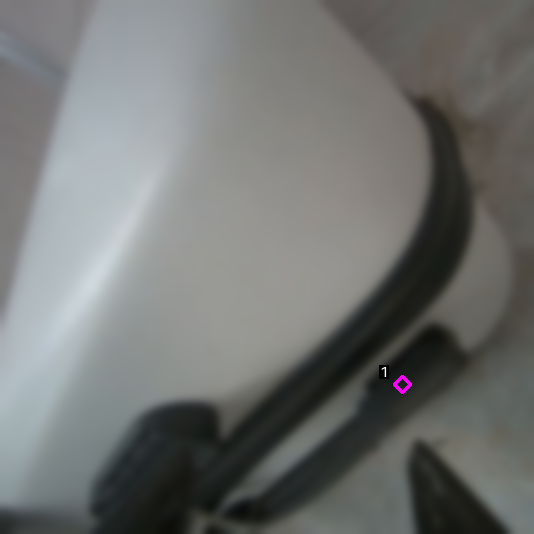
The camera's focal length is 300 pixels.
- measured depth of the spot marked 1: 13.2 centimeters.
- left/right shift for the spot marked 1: Right: 5.0 centimeters.
